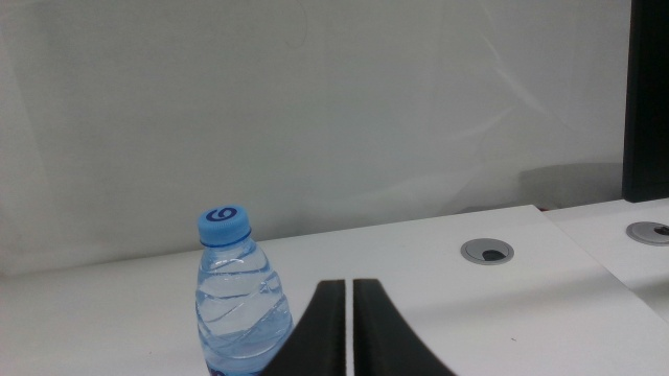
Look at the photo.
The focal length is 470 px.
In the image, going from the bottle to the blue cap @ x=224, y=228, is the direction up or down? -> up
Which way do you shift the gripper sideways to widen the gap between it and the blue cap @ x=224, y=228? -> right
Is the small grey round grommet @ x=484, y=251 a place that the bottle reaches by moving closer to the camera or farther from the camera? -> farther
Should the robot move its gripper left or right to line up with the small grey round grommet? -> right
